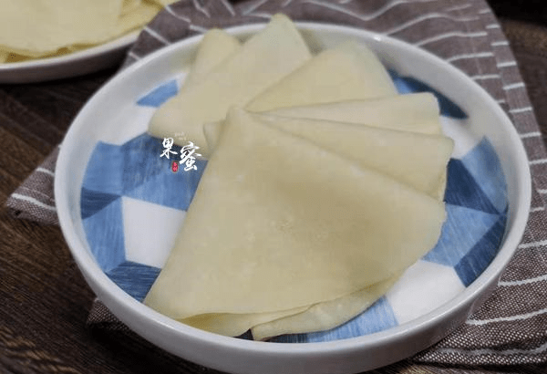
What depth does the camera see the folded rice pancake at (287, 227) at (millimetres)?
420mm
